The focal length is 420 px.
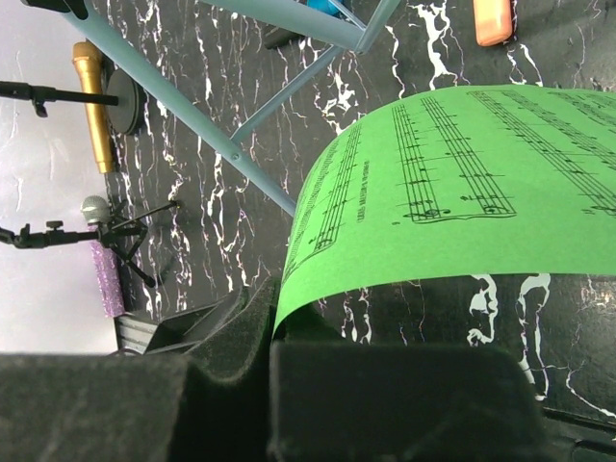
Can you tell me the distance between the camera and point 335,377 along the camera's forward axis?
0.108 feet

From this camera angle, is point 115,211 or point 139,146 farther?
point 115,211

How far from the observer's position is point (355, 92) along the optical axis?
0.40m

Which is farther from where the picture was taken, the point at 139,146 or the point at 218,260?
the point at 139,146

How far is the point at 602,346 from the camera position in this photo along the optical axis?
286 mm

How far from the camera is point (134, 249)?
2.331 ft

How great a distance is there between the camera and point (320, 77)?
427 mm

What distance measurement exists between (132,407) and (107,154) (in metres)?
0.83

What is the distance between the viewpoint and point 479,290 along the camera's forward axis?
34.0cm

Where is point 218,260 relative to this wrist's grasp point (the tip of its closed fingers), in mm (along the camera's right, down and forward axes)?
(-116, 22, 437)

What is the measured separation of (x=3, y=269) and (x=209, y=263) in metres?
0.40

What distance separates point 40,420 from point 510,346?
356 mm

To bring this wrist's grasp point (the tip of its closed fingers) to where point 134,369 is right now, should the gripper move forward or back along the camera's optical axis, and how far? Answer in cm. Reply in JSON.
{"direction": "back", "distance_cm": 11.4}

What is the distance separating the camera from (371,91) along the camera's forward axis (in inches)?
15.27

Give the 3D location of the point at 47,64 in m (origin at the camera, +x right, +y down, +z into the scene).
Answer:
(-0.497, -0.317, 0.787)

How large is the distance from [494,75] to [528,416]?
0.34m

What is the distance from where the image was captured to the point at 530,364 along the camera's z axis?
1.046 ft

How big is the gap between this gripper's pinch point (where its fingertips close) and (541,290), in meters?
0.24

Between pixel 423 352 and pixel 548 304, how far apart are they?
1.057 ft

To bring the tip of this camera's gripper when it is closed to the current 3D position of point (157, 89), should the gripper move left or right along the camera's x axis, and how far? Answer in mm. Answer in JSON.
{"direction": "left", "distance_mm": 81}

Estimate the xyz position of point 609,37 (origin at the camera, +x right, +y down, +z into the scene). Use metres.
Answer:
(0.191, -0.123, 0.265)

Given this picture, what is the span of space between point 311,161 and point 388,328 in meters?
0.19

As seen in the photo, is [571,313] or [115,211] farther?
[115,211]

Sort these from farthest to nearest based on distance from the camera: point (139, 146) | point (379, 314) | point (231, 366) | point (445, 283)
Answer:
point (139, 146) → point (379, 314) → point (445, 283) → point (231, 366)

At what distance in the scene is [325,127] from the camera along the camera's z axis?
0.43m

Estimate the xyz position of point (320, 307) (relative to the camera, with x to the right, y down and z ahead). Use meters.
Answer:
(0.013, 0.085, 0.462)

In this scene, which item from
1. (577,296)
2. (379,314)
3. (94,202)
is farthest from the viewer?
(94,202)
